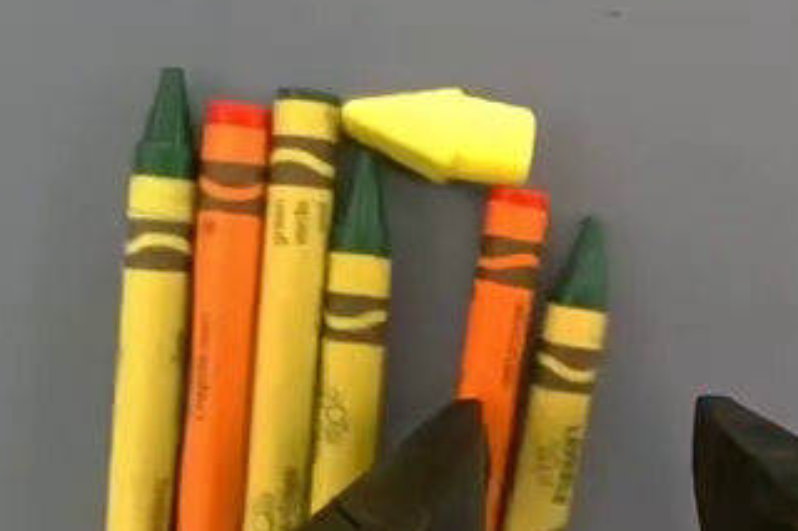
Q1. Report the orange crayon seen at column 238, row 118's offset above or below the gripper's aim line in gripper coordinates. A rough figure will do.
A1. For the arm to point straight at the orange crayon seen at column 238, row 118, its up/down shift in the gripper's own frame is 4 cm up.

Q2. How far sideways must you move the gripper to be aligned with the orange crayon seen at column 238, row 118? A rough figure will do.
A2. With respect to the gripper tips, the lateral displacement of the orange crayon seen at column 238, row 118 is 5 cm to the left.

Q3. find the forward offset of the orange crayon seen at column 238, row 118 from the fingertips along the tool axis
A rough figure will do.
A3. The gripper's remaining advance to be level with the orange crayon seen at column 238, row 118 is 1 cm.

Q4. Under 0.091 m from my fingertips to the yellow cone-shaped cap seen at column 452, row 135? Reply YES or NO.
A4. YES

